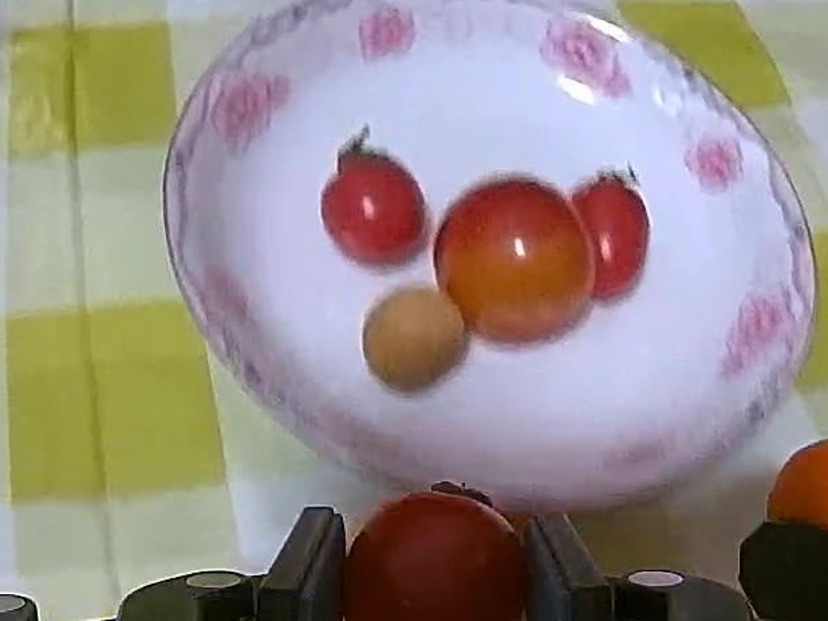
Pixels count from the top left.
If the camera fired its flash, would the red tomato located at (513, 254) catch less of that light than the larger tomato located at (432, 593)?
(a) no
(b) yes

(b)

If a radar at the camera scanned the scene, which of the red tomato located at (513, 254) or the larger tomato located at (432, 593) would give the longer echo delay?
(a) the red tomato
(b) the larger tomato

(a)

